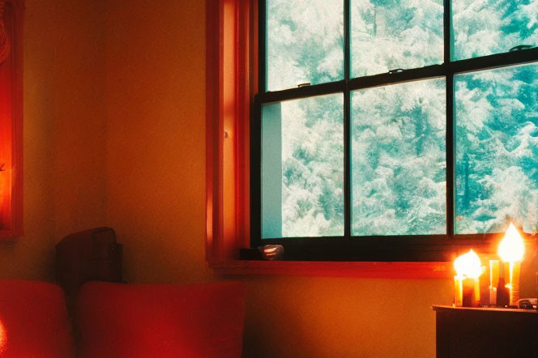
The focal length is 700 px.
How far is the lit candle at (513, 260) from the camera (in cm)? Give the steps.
Opposite edges: (520, 230), (509, 305)
True size ≈ 22.5 cm
Size in pixels = √((520 − 509)² + (305 − 230)²) = 76 px
Depth = focal length × true size ÷ size in pixels = 700 × 22.5 ÷ 76 = 207.2 cm
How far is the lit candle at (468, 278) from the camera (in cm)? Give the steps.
Opposite edges: (466, 252), (473, 306)
True size ≈ 16.4 cm
Size in pixels = √((473 − 466)² + (306 − 252)²) = 54 px
Depth = focal length × true size ÷ size in pixels = 700 × 16.4 ÷ 54 = 212.6 cm
